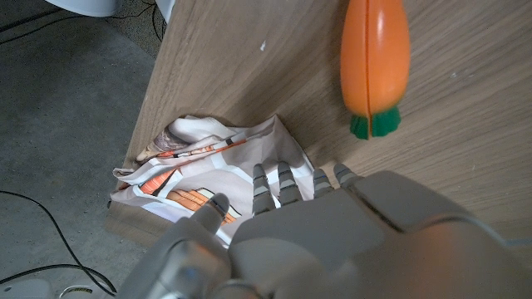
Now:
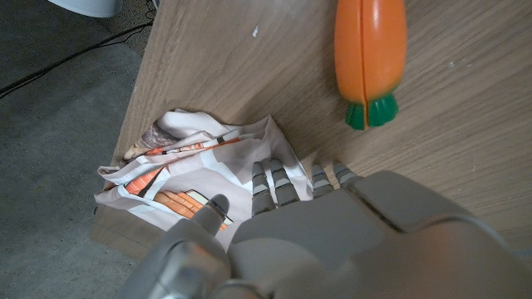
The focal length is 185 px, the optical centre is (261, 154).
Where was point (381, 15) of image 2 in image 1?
[386, 38]
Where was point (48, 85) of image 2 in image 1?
[51, 81]
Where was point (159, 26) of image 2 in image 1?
[169, 41]
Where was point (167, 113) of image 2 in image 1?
[177, 120]
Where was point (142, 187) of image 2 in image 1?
[156, 187]
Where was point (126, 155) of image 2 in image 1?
[139, 157]
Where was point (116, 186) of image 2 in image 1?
[131, 186]
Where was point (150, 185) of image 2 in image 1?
[163, 186]
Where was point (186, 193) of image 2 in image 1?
[197, 191]
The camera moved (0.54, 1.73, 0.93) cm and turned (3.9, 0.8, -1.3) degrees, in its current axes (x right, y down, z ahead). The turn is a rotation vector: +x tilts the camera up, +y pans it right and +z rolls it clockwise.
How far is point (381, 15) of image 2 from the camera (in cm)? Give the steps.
Same point in image 1: (386, 38)
Lens distortion: small, but non-square pixels can throw off triangulation
Estimated depth ≈ 9.4 cm
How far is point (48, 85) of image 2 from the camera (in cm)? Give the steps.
Same point in image 1: (51, 81)
Lens distortion: small
With the camera's turn undone = (51, 81) rotated by (-3.9, -0.8, 1.3) degrees = (52, 89)
Disparity in x = 52 - 48 = 4 px, too small to triangulate
Estimated depth ≈ 78.8 cm
